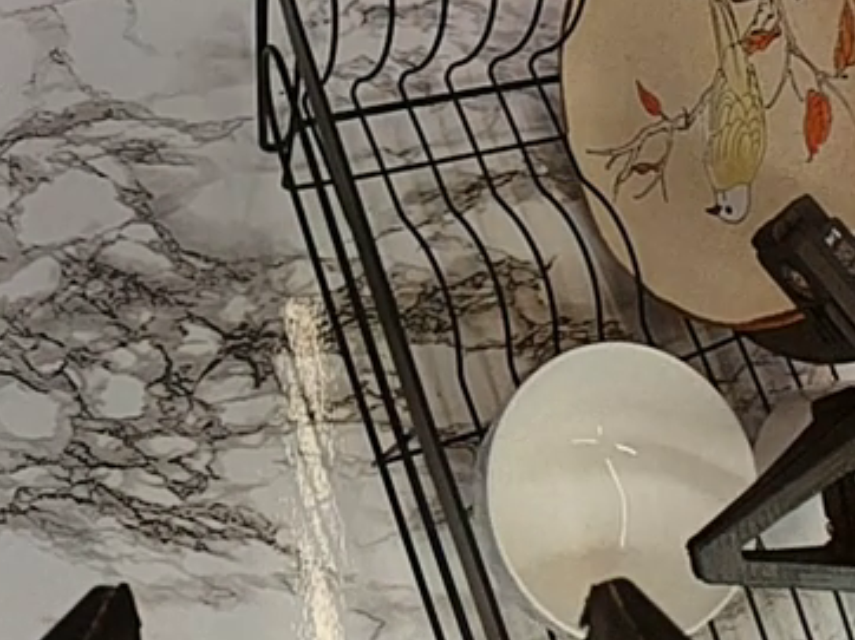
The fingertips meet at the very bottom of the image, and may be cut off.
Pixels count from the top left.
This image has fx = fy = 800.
Along the tool axis, the bowl at (615, 454) sits beyond the tool tip by 18.7 cm.
The sideways and vertical offset from the gripper's axis to the tan bird plate at (721, 55) is 15.3 cm to the right and 2.1 cm up.
Only counting the approach direction, the tan bird plate at (721, 55) is forward of the fingertip plane by 24.7 cm.
